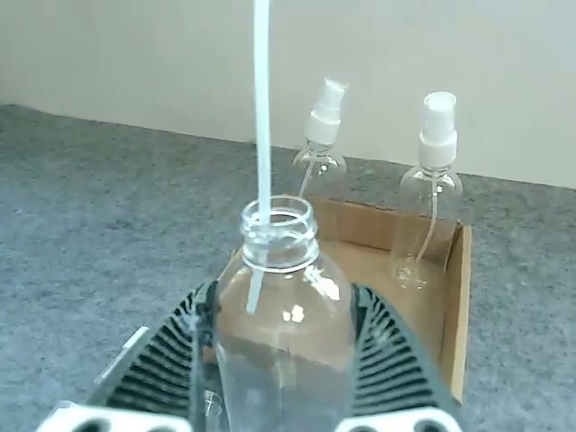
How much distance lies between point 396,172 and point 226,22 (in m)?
0.25

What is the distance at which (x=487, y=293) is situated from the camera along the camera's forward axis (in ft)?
1.00

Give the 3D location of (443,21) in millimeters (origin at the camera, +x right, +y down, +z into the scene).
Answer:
(136, -183, 383)

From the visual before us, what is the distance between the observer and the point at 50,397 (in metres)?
0.24

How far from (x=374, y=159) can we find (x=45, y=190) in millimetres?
364

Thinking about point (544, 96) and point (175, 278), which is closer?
point (175, 278)

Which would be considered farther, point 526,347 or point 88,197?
point 88,197

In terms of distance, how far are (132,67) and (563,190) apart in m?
0.52

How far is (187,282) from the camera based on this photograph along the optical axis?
321mm

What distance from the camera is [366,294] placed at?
0.373ft

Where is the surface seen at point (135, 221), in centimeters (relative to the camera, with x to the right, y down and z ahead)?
(-15.5, 0.5, 38.6)

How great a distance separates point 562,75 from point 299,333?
15.59 inches

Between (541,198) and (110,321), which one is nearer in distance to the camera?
(110,321)

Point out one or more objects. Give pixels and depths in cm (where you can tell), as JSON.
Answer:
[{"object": "clear bottle", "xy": [278, 342]}, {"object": "cardboard box", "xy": [455, 287], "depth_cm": 27.1}, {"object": "capped bottle", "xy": [427, 193], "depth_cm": 26.5}]

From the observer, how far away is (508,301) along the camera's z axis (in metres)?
0.30

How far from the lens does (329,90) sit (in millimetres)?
265

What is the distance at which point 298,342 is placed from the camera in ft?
0.34

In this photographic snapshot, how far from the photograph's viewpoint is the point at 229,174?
45.5 cm
